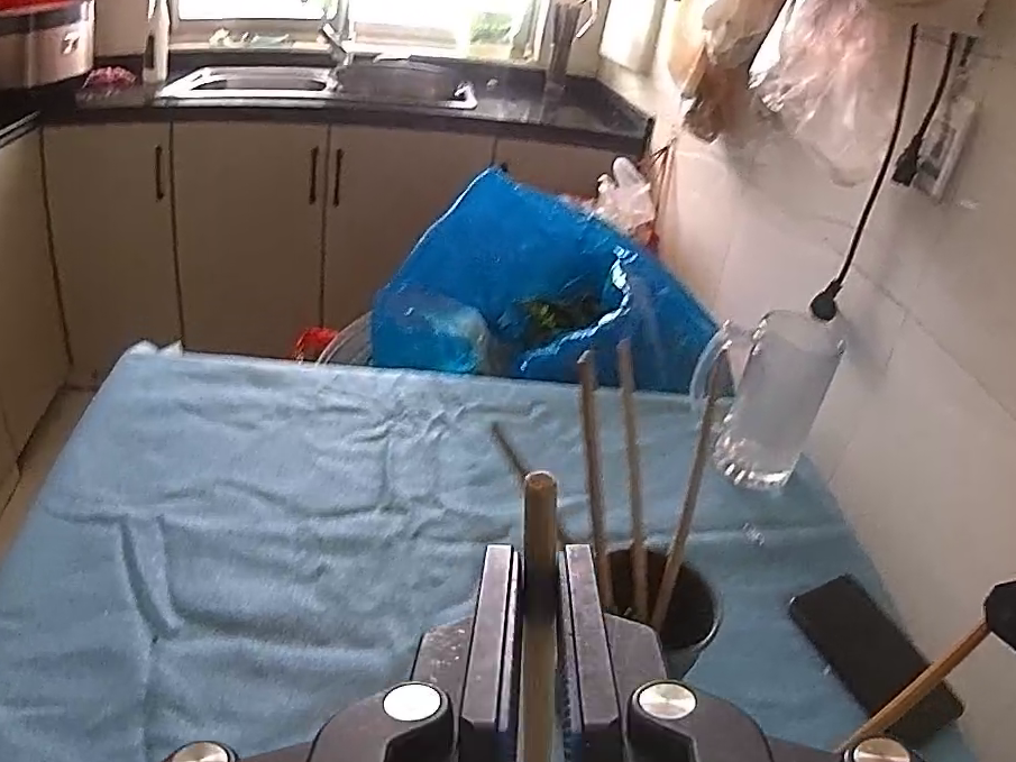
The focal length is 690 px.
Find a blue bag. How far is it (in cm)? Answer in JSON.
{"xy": [504, 246], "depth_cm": 89.6}
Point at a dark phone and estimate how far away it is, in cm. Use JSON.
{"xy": [841, 621], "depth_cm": 48.4}
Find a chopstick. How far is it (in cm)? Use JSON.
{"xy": [960, 652], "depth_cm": 19.2}
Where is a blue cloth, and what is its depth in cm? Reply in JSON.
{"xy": [237, 556], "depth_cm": 44.5}
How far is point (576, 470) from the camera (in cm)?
60.0
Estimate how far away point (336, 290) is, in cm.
157.4
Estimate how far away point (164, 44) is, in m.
1.43
